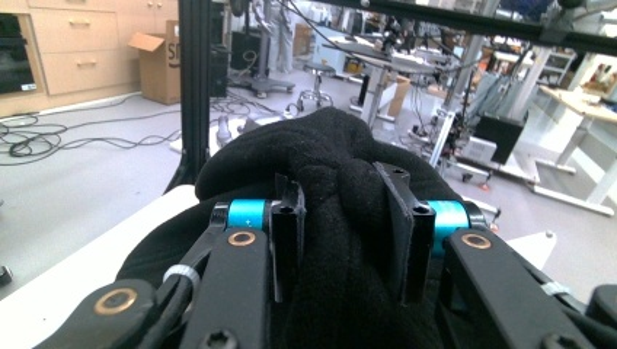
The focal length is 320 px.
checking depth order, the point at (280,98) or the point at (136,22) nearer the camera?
Going with the point at (136,22).

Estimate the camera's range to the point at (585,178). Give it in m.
Maybe 2.81 metres.

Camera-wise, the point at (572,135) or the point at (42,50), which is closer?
The point at (42,50), I think.

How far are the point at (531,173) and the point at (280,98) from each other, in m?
Looks like 2.36 metres.

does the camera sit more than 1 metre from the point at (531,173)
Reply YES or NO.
YES

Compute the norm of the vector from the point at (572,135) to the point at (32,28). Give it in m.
Looks like 4.30 metres.

